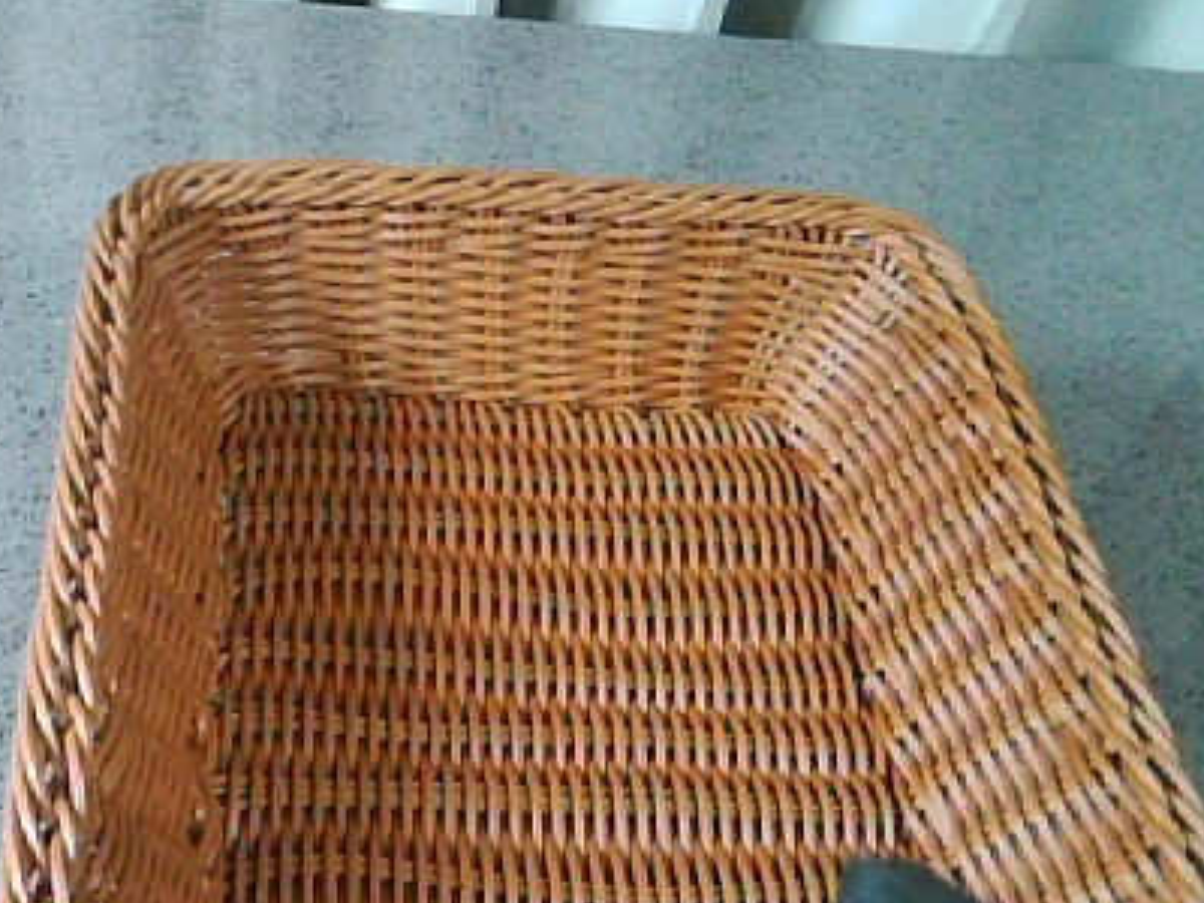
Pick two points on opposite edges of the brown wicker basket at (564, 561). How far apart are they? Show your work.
Real span ≈ 23.8 cm
Opposite edges: (13, 775), (1181, 775)
Span in pixels = 1181 - 13 = 1168 px
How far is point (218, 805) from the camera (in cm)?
34.5
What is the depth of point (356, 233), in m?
0.413
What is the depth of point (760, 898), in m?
0.345
